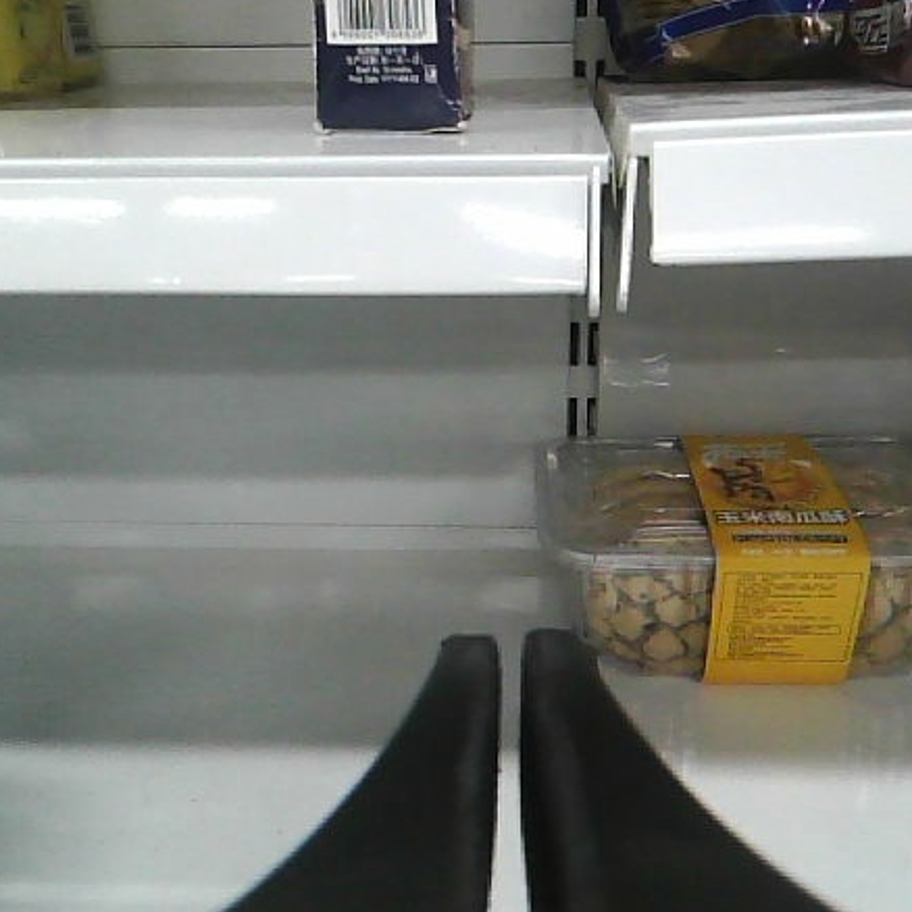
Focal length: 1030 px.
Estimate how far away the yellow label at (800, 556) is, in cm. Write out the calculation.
Real size ≈ 7.1 cm
Endpoints: (716, 563), (868, 552)
Size in pixels = sqrt((868 - 716)^2 + (563 - 552)^2) = 152 px
Distance = focal length * real size / size in pixels = 1030 * 7.1 / 152 = 48.1 cm
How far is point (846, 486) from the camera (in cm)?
56.1
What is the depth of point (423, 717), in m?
0.095
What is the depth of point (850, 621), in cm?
51.1
